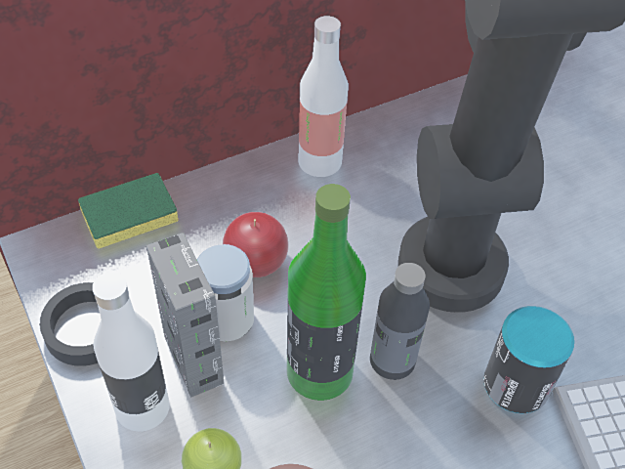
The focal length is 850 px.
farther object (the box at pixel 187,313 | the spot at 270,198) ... The spot at 270,198
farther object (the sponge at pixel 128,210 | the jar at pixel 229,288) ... The sponge
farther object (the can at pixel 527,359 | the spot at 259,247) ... The spot at 259,247
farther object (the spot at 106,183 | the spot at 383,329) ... The spot at 106,183
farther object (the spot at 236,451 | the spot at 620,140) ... The spot at 620,140
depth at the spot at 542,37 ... 70 cm
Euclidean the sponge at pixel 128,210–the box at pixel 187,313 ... 30 cm
